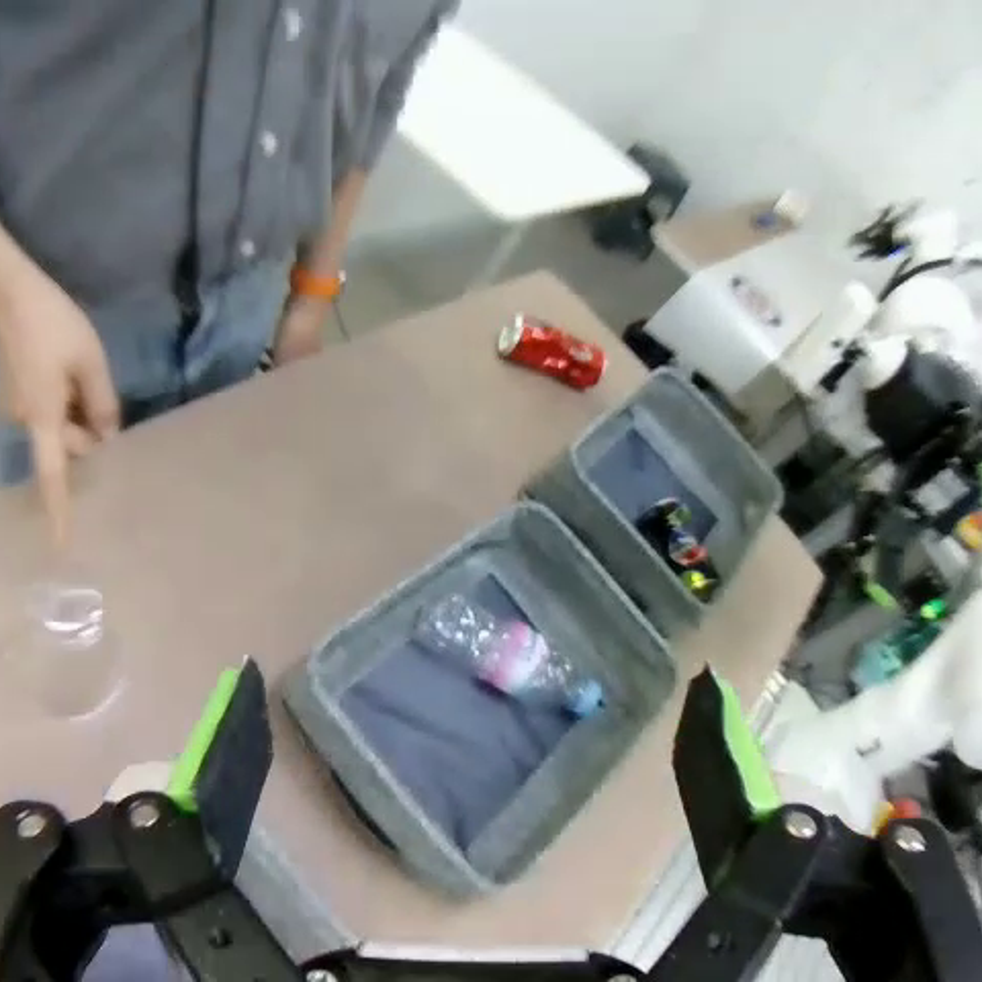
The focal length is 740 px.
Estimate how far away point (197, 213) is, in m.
0.510
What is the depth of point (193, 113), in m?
0.449
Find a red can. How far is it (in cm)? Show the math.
Pixel: (532, 342)
Edge pixels: (501, 330), (601, 372)
Span in pixels = sqrt((601 - 501)^2 + (372 - 330)^2) = 108 px
Actual span: about 13.3 cm
Depth = focal length * actual span / span in pixels = 740 * 13.3 / 108 = 91.1 cm
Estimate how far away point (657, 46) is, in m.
2.872
